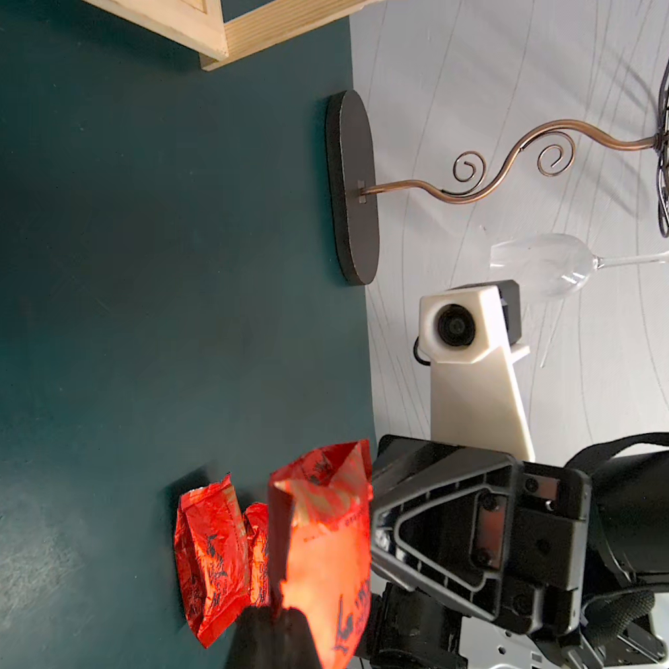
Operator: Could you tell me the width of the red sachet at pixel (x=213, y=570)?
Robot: My estimate is 50 mm.
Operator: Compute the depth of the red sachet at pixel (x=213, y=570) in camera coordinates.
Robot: 299 mm or so.
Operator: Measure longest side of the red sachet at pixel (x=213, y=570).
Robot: I'd put the red sachet at pixel (x=213, y=570) at 98 mm.
